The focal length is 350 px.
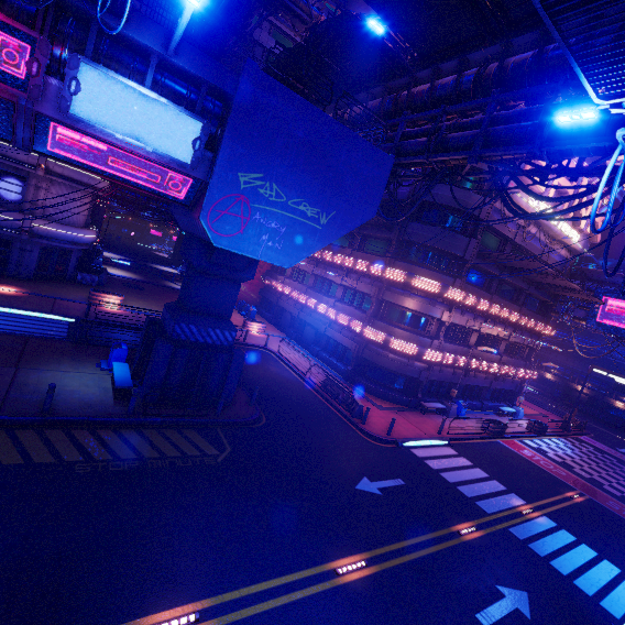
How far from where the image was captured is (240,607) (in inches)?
330

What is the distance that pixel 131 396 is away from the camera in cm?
1409

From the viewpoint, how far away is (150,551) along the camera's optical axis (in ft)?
29.7

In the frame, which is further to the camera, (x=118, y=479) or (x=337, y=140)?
(x=337, y=140)

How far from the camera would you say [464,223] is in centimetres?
2480

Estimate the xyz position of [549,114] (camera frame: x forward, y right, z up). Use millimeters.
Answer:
(12606, 8834, 7348)

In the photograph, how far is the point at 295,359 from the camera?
29195 mm

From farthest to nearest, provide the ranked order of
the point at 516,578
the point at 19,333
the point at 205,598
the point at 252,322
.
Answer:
the point at 252,322 > the point at 19,333 > the point at 516,578 > the point at 205,598

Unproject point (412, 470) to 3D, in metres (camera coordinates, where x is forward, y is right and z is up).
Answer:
(17.37, 4.95, -7.77)

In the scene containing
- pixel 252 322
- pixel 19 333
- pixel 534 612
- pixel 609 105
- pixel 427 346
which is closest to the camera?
pixel 609 105

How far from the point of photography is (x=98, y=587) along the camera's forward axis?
7.92 meters

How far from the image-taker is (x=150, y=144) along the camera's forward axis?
10816 millimetres

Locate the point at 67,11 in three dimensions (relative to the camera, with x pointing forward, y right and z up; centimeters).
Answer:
(999, -687, 849)

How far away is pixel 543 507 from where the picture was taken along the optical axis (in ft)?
58.5

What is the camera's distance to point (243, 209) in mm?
12790

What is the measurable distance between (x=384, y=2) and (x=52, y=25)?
40.2ft

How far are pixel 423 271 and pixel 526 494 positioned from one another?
1457 cm

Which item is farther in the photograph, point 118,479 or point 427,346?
point 427,346

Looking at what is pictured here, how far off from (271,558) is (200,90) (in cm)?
1425

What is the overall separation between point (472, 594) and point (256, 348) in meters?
21.6

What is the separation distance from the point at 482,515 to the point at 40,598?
15520mm

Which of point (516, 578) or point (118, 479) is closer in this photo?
point (118, 479)

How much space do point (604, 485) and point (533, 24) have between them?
27.9 m
